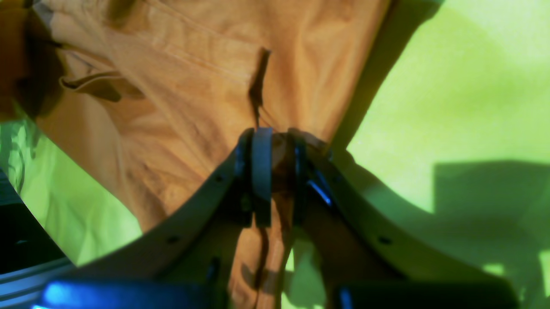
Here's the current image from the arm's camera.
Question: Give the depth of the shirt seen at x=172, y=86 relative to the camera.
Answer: About 15.4cm.

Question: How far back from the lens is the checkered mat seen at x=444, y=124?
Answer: Not in this picture.

